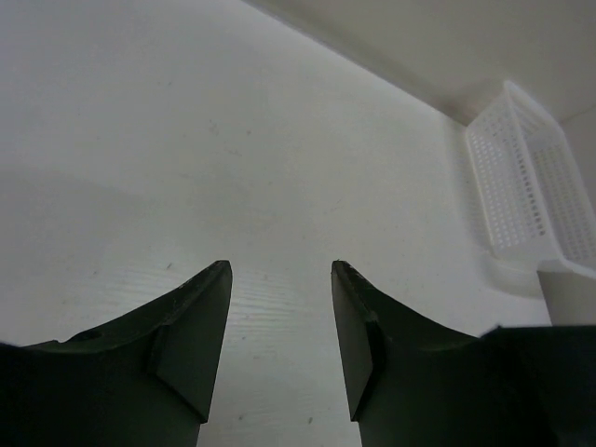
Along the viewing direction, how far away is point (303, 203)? 16 inches or so.
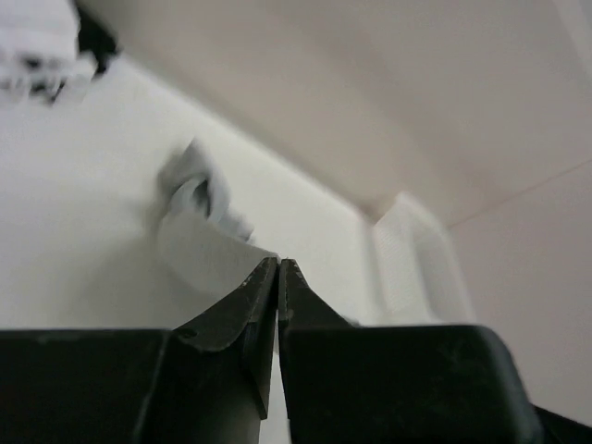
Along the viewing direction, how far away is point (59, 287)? 15 inches or so.
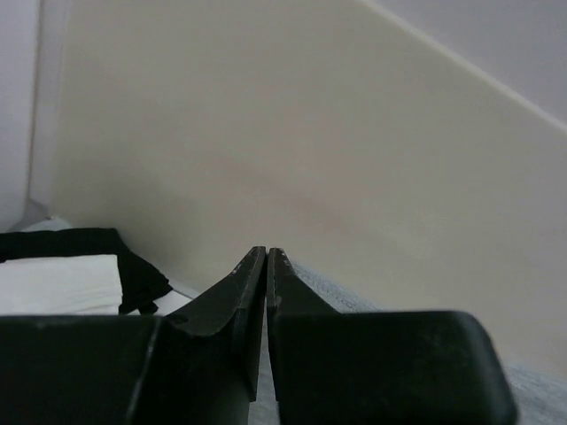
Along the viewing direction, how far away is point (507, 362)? 25 inches or so.
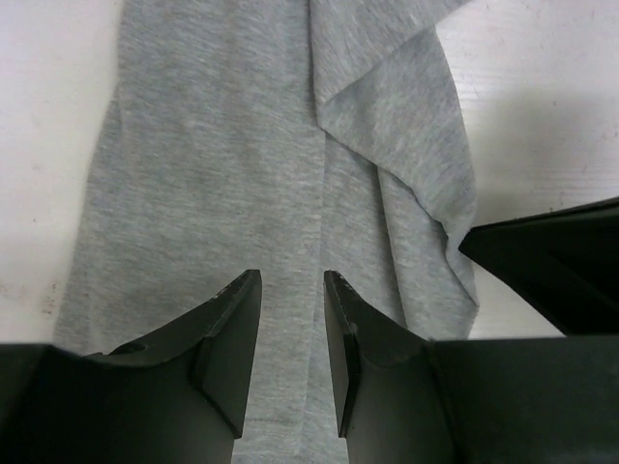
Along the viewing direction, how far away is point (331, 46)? 7 inches or so.
